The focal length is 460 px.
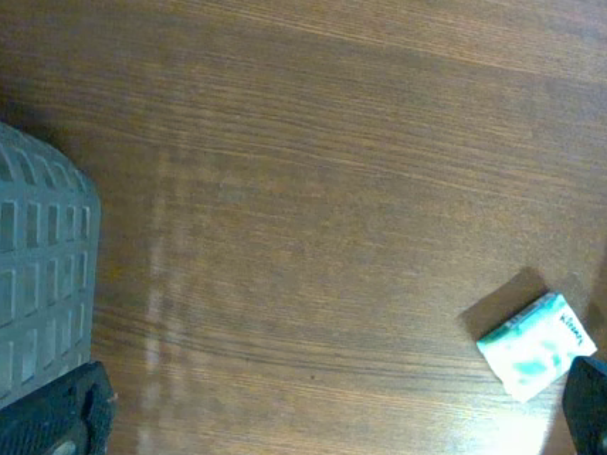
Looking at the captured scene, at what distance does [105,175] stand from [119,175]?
11mm

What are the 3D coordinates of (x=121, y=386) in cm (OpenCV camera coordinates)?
(-14.5, 12.8, 38.3)

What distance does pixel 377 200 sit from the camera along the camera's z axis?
1.220 feet

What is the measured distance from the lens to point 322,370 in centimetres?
37.7

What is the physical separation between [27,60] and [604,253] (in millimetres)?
497

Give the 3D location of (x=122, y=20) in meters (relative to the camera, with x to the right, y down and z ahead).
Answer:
(-0.143, -0.166, 0.377)

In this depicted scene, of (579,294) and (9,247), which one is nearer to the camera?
(9,247)

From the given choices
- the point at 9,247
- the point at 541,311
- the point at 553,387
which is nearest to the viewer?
the point at 9,247

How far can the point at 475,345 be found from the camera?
1.217 ft

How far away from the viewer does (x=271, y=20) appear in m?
0.372

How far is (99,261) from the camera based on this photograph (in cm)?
38.2

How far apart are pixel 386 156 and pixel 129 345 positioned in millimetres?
257

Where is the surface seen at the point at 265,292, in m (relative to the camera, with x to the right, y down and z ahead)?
(-0.029, 0.053, 0.377)

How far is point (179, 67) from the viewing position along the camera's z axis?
37.6 centimetres

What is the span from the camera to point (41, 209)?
27.3 cm

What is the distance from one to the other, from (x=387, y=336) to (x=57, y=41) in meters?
0.355

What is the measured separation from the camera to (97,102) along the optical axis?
37.9 cm

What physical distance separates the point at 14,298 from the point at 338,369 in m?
0.232

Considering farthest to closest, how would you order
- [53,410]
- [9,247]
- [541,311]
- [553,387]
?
[553,387]
[541,311]
[9,247]
[53,410]

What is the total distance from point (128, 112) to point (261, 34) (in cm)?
12.4

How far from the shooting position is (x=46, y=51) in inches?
14.96

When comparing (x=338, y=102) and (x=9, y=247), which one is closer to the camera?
(x=9, y=247)

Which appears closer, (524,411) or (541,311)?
(541,311)
